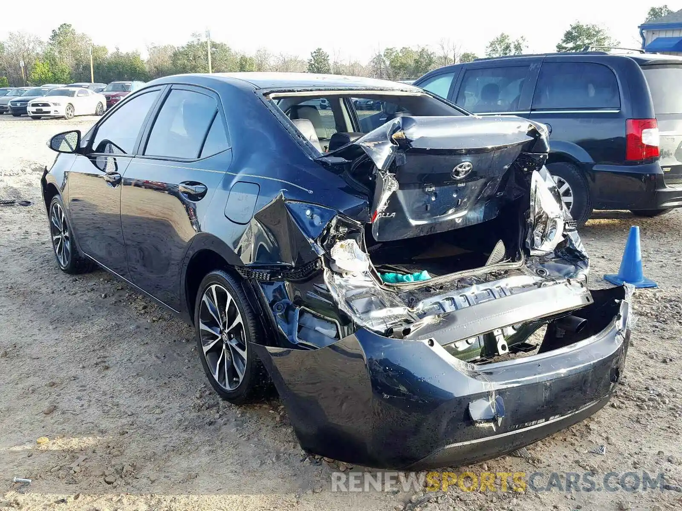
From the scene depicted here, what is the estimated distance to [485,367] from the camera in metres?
2.47

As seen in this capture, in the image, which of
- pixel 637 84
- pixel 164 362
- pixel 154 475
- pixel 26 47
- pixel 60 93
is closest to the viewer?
pixel 154 475

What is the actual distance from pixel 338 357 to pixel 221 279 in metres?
0.99

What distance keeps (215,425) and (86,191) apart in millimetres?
2361

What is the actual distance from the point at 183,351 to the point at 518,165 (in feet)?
7.84

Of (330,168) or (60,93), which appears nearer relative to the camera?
(330,168)

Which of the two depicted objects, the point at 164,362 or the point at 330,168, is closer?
the point at 330,168

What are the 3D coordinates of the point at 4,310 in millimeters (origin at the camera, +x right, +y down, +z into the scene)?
(-2629, 428, 4867)

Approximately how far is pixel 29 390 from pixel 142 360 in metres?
0.66

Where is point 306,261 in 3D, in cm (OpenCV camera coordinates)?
(-15, 3, 261)

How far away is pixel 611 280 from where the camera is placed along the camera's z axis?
5.18 metres

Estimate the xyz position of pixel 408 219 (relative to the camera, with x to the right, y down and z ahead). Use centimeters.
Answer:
(32, -17, 295)

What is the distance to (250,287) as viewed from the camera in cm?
298

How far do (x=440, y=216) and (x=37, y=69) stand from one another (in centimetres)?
5812

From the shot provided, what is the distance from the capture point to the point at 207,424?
3.21m

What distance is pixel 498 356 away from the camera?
292cm

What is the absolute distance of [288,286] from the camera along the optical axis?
273cm

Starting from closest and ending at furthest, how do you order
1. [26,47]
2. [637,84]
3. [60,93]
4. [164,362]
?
[164,362] < [637,84] < [60,93] < [26,47]

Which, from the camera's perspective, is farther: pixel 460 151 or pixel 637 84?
pixel 637 84

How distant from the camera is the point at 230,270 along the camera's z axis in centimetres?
316

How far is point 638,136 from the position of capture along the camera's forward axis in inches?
242

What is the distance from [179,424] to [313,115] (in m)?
2.06

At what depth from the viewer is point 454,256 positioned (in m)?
3.46
